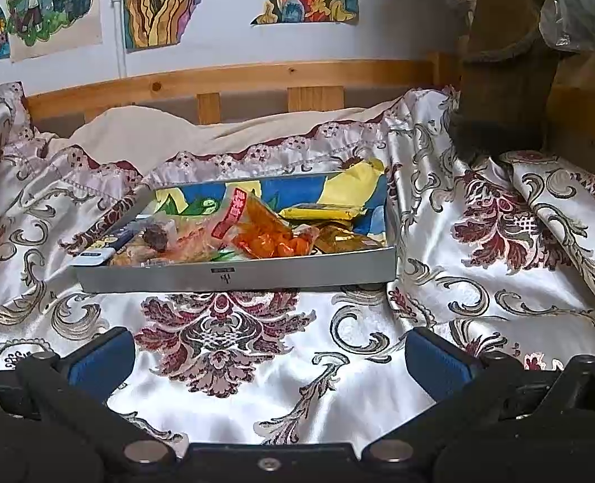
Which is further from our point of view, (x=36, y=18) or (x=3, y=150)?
(x=36, y=18)

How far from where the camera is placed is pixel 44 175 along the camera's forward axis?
2.025 feet

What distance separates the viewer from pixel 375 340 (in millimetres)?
347

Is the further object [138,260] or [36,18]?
[36,18]

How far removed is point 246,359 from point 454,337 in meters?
0.174

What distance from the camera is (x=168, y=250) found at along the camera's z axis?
45.2cm

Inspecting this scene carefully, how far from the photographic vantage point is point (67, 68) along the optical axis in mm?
808

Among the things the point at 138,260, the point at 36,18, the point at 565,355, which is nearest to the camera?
the point at 565,355

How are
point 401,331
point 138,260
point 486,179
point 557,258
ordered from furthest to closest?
point 486,179 > point 138,260 > point 557,258 > point 401,331

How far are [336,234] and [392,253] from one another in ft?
0.307

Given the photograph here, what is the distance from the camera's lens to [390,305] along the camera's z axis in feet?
1.303

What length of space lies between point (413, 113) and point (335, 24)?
30.7 centimetres

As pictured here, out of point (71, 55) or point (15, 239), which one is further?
point (71, 55)

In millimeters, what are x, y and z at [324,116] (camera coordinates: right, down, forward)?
(55, -247, 802)

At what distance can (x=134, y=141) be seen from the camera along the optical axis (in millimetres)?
752

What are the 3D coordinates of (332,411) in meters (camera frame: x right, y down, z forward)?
(0.024, 0.111, 0.257)

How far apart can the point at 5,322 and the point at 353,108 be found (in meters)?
0.719

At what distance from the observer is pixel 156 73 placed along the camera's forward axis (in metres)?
0.843

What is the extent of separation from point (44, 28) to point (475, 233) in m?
0.981

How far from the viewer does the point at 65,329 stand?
14.35 inches

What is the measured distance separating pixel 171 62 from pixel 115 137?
0.229 m

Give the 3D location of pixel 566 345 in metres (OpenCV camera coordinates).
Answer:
(0.213, 0.082, 0.274)

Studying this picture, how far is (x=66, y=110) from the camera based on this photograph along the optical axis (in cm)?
79.7
